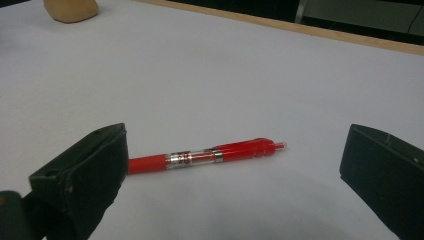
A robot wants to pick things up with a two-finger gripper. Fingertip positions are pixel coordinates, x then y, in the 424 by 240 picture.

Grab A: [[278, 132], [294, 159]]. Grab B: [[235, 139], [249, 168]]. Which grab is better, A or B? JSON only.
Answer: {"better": "B", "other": "off_balance"}

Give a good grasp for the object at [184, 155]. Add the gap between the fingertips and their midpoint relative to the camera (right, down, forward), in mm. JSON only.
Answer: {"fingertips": [[208, 143], [215, 172]], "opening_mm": 29, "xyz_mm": [0, 30, 174]}

